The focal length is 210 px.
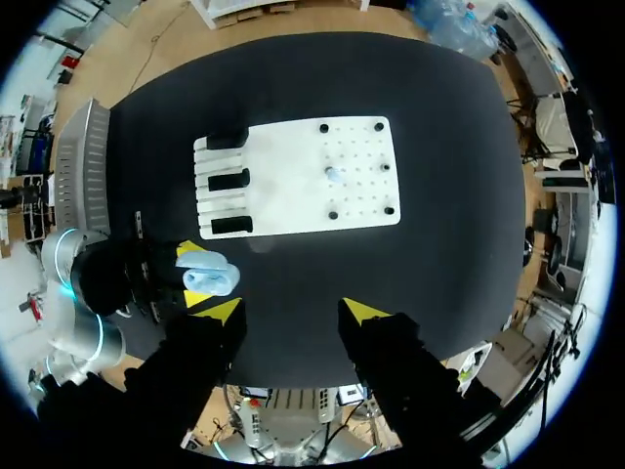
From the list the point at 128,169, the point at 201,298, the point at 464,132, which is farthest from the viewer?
the point at 128,169

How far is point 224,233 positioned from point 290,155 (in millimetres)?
138

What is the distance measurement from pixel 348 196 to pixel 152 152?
0.343 metres

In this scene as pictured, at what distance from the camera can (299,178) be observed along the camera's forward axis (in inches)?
10.76

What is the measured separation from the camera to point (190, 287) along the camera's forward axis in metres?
0.164

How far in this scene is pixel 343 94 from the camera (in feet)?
0.836

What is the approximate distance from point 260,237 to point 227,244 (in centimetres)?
5.4

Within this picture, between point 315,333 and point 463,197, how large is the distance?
13.23 inches

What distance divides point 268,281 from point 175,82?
0.405 metres

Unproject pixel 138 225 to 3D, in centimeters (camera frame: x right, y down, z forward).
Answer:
(-17.5, -0.3, 17.4)

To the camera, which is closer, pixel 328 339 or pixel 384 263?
pixel 384 263

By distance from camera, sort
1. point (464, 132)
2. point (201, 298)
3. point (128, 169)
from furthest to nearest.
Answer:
1. point (128, 169)
2. point (464, 132)
3. point (201, 298)

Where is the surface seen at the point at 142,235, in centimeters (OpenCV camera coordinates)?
(-17.3, 0.9, 17.8)

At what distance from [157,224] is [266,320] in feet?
0.825

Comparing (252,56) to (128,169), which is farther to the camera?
(128,169)

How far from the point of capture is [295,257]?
293 millimetres

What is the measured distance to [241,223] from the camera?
0.267 metres

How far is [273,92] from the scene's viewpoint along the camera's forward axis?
0.859ft

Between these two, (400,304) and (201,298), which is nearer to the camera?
(201,298)

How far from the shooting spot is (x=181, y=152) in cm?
28.2

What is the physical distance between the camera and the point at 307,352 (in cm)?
31.5

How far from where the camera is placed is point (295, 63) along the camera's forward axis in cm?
25.2

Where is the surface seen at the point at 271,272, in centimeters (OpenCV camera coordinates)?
(-4.1, 6.5, 29.9)
